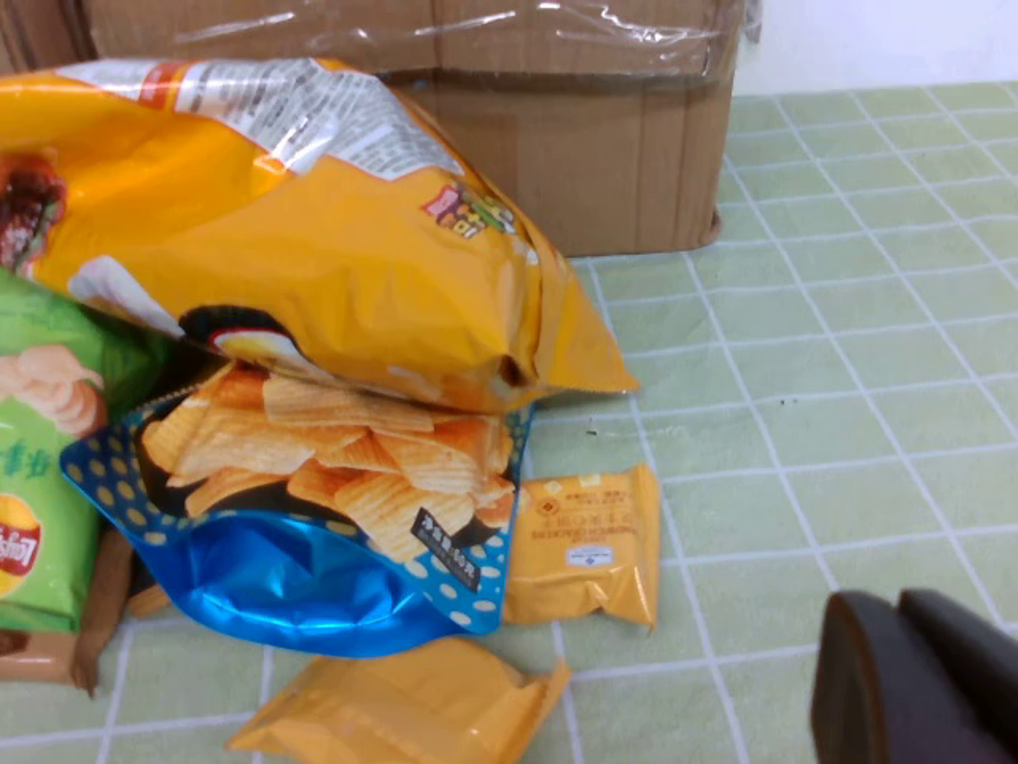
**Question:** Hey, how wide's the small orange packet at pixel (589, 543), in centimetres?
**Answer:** 4.8 centimetres

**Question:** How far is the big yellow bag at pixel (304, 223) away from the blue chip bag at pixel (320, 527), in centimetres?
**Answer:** 8.4 centimetres

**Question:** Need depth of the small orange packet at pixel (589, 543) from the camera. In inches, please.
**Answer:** 12.3 inches

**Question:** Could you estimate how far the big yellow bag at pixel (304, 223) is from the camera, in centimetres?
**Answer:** 26.7 centimetres

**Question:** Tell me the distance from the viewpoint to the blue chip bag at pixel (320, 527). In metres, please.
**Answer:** 0.259 metres

